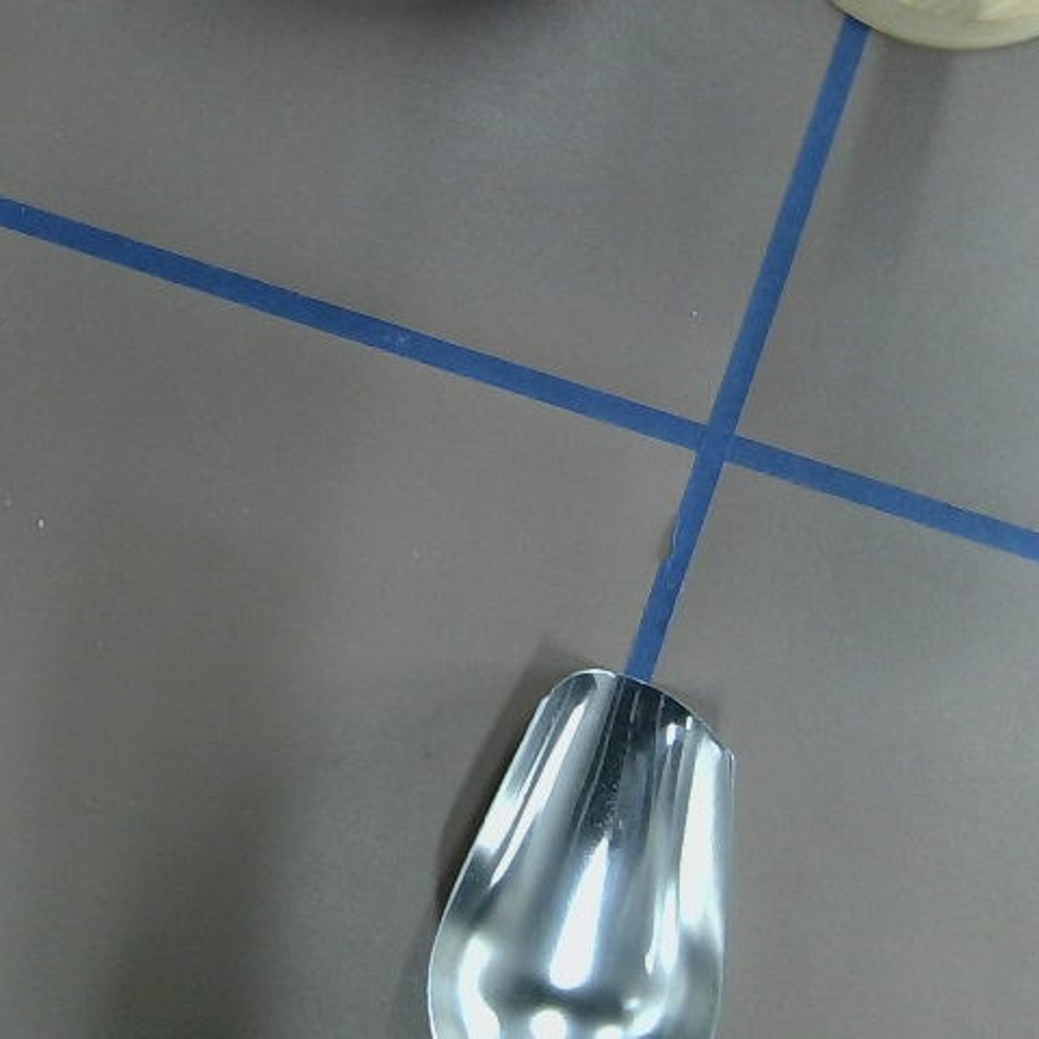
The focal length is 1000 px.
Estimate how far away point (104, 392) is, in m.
0.355
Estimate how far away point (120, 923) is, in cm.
36.0
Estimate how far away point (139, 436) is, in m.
0.356
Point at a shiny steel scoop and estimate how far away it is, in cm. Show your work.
Location: (581, 929)
Edge pixels: (470, 852), (725, 865)
Size in pixels = sqrt((725 - 470)^2 + (865 - 852)^2) = 255 px
Real size ≈ 8.9 cm
Depth = focal length * real size / size in pixels = 1000 * 8.9 / 255 = 34.9 cm
